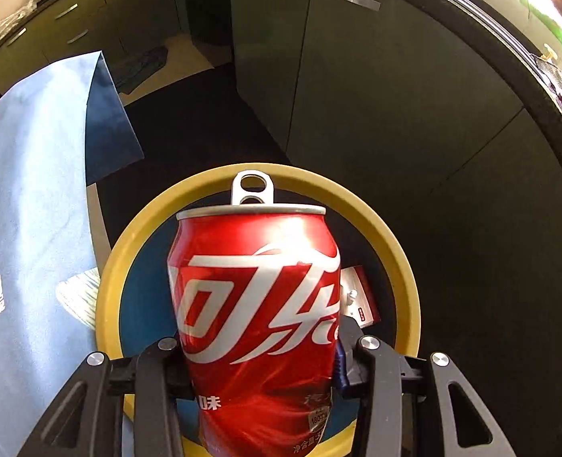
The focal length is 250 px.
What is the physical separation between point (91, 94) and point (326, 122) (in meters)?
0.487

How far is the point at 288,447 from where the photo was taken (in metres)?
0.062

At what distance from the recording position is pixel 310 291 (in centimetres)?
6.7

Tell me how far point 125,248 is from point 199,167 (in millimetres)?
797

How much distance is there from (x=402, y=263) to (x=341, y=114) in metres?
0.411

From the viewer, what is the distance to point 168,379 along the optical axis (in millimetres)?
64

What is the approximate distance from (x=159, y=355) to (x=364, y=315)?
0.147 m

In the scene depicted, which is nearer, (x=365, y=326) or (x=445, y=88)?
(x=365, y=326)

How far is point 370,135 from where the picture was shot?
430mm

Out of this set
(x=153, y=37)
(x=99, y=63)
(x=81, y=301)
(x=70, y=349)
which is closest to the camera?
(x=70, y=349)

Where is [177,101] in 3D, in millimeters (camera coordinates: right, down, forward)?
(-488, -621, 1009)

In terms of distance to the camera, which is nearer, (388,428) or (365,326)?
(388,428)

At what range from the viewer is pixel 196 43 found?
105.6 cm

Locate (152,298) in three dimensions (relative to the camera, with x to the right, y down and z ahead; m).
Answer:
(-0.105, 0.057, 0.178)

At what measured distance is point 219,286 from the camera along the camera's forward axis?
6.2cm

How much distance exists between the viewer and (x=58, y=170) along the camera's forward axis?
0.153 metres

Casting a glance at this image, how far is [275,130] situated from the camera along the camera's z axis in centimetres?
82.9

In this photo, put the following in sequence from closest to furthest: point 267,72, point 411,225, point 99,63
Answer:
1. point 99,63
2. point 411,225
3. point 267,72

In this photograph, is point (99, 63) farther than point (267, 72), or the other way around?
point (267, 72)

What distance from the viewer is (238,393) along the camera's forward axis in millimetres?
63

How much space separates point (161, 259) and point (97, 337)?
8.1 centimetres

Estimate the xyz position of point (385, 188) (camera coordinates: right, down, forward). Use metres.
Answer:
(0.213, -0.082, 0.470)

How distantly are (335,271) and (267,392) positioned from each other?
0.044 meters
